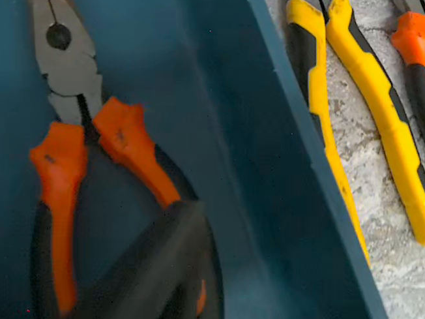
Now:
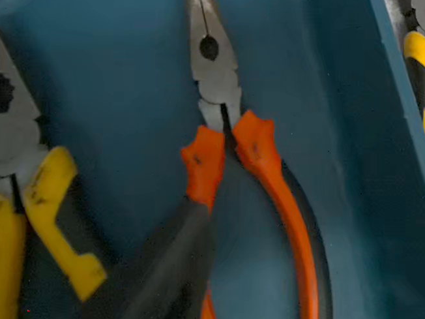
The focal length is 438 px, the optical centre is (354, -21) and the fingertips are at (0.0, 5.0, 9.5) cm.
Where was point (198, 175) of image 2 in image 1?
[53, 175]
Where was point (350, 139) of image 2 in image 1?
[233, 112]
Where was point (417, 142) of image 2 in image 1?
[294, 107]
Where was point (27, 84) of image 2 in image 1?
out of view
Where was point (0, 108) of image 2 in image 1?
out of view
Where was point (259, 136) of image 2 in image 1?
[126, 123]
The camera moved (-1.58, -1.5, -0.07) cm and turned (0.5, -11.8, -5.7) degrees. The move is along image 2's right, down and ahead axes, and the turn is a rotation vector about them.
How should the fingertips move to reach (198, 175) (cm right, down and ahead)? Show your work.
Match in image 1: (53, 175)
Lens distortion: small
With the camera's turn undone = (53, 175) rotated by (-0.5, 11.8, 5.7) degrees = (155, 134)
Parallax in x = 155 − 198 = -43 px
Pixels from centre = 155 − 354 = -199 px
Depth = (focal length × move right − pixels from centre × move ahead) ÷ parallax = (438 × (-1.58) − (-199) × (-0.07)) ÷ (-43) = (-692.04 − 13.93) ÷ (-43) = -705.97 ÷ (-43) = 16.4 cm
Right of the camera ≈ -5.9 cm
Down from the camera ≈ 6.9 cm
Offset = (right, down, depth) − fingertips = (-5.9, 6.9, 16.4) − (0.0, 5.0, 9.5) = (-5.9, 1.9, 6.9) cm
Between the fingers? no
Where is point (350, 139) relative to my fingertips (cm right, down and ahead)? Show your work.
Match in image 1: (233, 112)
Lens distortion: small
With the camera's turn undone = (233, 112) rotated by (-0.5, 11.8, 5.7) degrees = (314, 103)
Parallax in x = 314 − 350 = -36 px
Pixels from centre = 314 − 354 = -40 px
Depth = (focal length × move right − pixels from centre × move ahead) ÷ parallax = (438 × (-1.58) − (-40) × (-0.07)) ÷ (-36) = (-692.04 − 2.8) ÷ (-36) = -694.84 ÷ (-36) = 19.3 cm
Right of the camera ≈ -0.2 cm
Down from the camera ≈ 6.6 cm
Offset = (right, down, depth) − fingertips = (-0.2, 6.6, 19.3) − (0.0, 5.0, 9.5) = (-0.2, 1.6, 9.8) cm
Between the fingers? no
